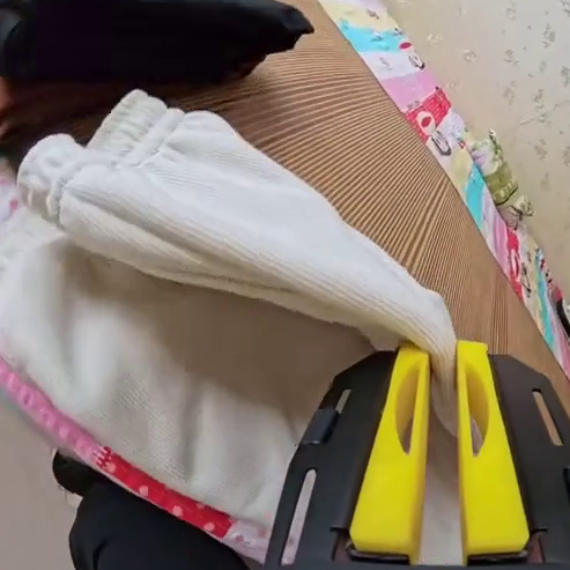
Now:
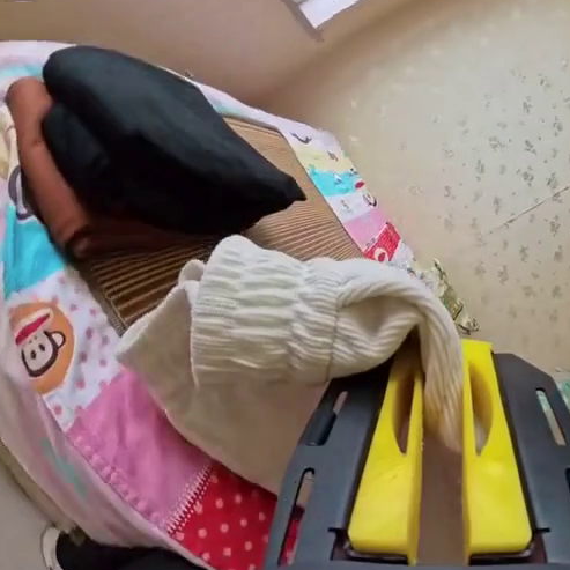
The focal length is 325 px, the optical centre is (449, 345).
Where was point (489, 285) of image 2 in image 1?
[550, 166]
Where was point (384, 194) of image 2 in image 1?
[434, 58]
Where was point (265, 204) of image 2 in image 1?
[261, 38]
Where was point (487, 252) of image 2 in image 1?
[551, 129]
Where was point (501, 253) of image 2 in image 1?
[567, 132]
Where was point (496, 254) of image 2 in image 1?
[561, 133]
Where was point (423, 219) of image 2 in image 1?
[479, 85]
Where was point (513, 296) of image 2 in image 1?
out of view
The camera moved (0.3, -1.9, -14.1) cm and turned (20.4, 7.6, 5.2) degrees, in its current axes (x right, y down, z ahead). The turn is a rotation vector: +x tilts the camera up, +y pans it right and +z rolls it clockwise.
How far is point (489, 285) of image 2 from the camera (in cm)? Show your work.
Same point in image 1: (550, 166)
Lens distortion: too large to triangulate
Depth by eye ≈ 214.2 cm
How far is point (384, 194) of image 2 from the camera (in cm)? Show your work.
Same point in image 1: (434, 58)
Lens distortion: too large to triangulate
Depth by eye ≈ 189.9 cm
